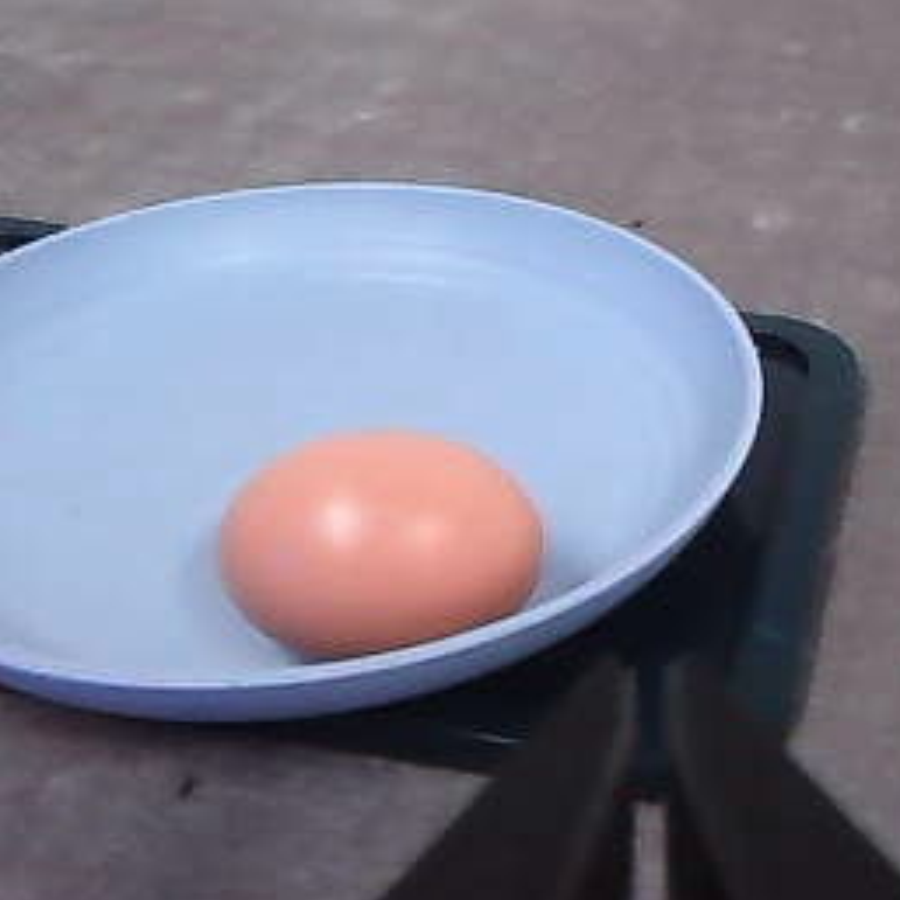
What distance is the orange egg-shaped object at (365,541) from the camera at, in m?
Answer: 0.282 metres
